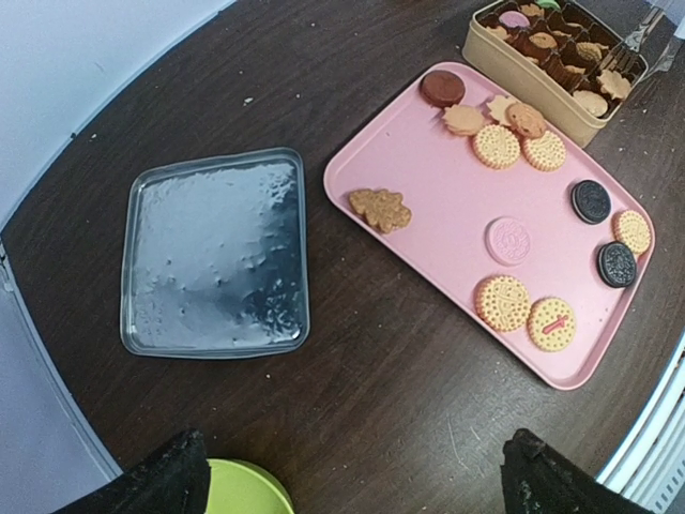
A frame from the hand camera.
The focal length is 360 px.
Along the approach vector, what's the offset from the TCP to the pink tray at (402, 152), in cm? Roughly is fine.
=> 28
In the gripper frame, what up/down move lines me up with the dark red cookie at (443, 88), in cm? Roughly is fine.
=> 12 up
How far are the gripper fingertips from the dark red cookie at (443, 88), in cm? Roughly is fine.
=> 34
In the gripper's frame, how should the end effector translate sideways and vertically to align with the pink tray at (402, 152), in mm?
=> 44 right; 51 up
